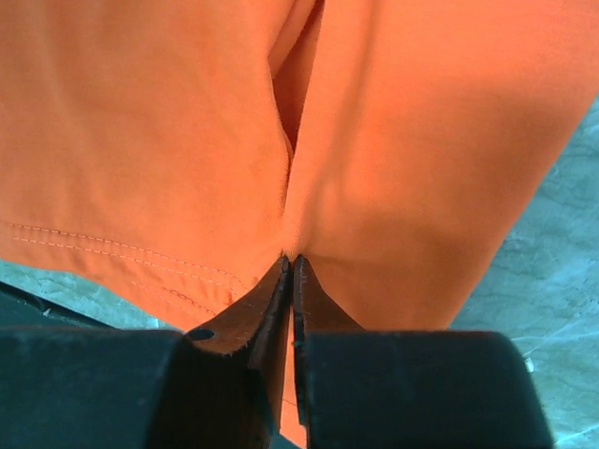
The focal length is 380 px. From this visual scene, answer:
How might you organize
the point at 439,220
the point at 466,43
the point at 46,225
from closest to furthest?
the point at 466,43
the point at 439,220
the point at 46,225

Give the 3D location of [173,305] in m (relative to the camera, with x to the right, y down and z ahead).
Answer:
(-0.059, 0.038, 0.177)

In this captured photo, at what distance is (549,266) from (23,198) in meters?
0.22

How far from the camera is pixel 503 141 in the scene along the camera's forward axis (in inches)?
4.78

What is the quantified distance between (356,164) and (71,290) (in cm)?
16.4

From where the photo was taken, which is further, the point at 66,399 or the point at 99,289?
the point at 99,289

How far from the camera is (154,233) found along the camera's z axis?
164mm

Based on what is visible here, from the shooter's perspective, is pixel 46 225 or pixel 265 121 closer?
pixel 265 121

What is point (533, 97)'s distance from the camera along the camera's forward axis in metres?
0.11

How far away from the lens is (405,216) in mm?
137

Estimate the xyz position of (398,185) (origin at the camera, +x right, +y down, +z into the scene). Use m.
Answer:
(0.036, -0.014, 0.134)

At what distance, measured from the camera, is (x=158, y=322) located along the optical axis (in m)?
0.19

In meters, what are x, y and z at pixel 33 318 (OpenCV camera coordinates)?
(-0.149, 0.053, 0.211)

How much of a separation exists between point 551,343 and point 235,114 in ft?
0.51

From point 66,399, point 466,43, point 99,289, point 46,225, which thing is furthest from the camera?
point 99,289

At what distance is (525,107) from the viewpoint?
116 millimetres

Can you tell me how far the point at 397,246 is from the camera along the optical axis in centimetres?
14.2

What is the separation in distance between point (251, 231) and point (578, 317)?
0.13 metres

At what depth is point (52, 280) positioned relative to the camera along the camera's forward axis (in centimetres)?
19.7

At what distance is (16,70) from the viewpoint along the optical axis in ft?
0.48

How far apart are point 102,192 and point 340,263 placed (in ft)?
0.34

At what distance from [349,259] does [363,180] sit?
32mm

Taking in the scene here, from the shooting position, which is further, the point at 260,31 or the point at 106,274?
the point at 106,274
